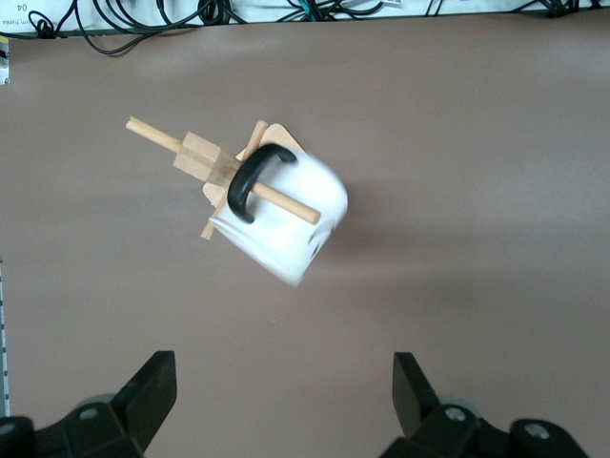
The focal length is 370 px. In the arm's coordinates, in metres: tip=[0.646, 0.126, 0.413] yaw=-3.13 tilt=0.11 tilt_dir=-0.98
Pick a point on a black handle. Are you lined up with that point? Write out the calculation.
Black handle: pixel (246, 176)
Where the gripper would land: (319, 274)
Offset right in the image ≈ -0.035 m
Offset up in the image ≈ 0.101 m
Image right, in the arm's axes = (cos(yaw), sin(yaw)) = (cos(-3.13), sin(-3.13)) = (-1.000, -0.012)
Image up, in the arm's axes = (-sin(yaw), cos(yaw)) = (0.012, -1.000)
Move = offset right * image right + offset up * image up = -0.035 * (-1.000, -0.012) + 0.101 * (0.012, -1.000) = (0.036, -0.101) m
Target = tip + move = (0.646, 0.126) + (0.036, -0.101) = (0.682, 0.025) m
Length of the move = sqrt(0.036^2 + (-0.101)^2) = 0.107 m
Lined up (within 0.02 m)? 0.107 >= 0.02, so no
